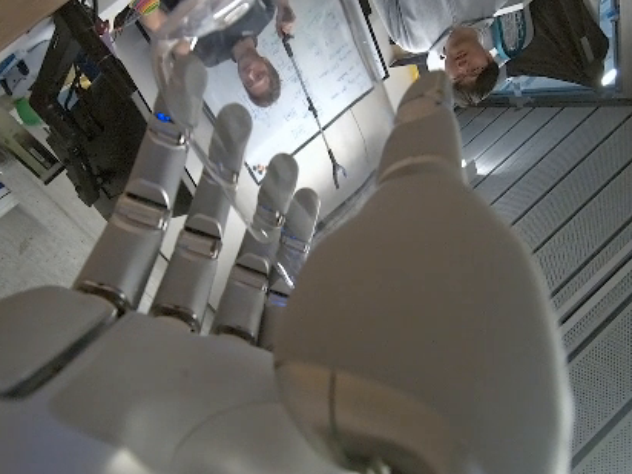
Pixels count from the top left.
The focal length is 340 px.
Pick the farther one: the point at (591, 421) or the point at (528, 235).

The point at (528, 235).

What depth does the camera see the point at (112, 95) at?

81 cm.

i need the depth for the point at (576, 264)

154 cm.

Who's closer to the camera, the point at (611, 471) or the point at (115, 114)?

The point at (115, 114).

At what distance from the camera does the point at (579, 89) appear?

227 cm.

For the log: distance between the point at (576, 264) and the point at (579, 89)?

130 cm.

